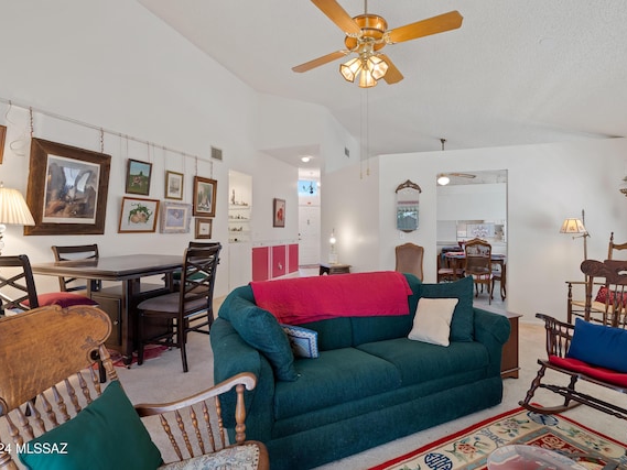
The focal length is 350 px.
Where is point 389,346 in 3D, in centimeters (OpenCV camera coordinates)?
(51, 75, 231)

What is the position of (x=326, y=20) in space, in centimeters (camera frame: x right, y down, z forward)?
(15, -233, 376)

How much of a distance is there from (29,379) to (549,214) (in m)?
5.25

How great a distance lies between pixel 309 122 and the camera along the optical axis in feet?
20.8

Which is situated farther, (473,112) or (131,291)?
(473,112)

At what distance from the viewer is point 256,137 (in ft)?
22.1

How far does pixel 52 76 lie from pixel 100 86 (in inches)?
19.7

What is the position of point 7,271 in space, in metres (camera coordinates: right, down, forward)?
(-2.76, 0.33, 3.21)

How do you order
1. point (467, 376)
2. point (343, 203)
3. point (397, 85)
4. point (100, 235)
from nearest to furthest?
1. point (467, 376)
2. point (100, 235)
3. point (397, 85)
4. point (343, 203)

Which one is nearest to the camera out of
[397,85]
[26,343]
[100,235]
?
[26,343]

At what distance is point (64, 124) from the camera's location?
3.60 meters

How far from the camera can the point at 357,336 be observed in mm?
2482

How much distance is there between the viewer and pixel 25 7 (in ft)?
10.6

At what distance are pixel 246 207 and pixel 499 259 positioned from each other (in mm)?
4833

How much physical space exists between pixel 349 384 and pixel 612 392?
221 cm

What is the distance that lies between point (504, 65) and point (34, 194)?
4.95 meters

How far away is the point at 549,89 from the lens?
3.94 meters

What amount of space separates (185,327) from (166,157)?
250cm

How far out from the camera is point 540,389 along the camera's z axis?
258cm

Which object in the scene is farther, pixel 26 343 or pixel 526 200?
pixel 526 200

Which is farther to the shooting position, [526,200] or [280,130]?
[280,130]

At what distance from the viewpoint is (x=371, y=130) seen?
23.1ft

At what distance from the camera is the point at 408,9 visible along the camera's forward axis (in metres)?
3.26
